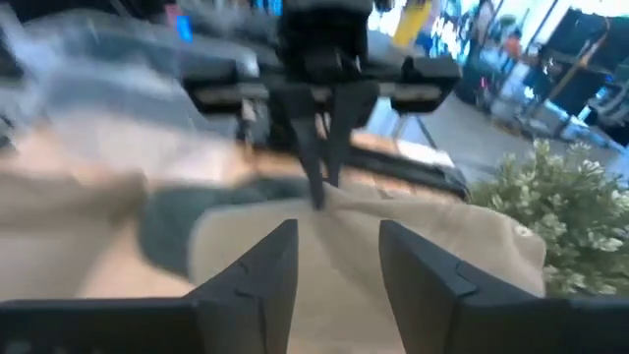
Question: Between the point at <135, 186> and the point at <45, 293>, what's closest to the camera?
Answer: the point at <45, 293>

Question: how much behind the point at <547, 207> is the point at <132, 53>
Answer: 17 centimetres

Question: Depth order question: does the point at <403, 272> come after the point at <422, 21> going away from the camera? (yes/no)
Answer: no

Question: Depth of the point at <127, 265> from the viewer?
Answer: 33 centimetres

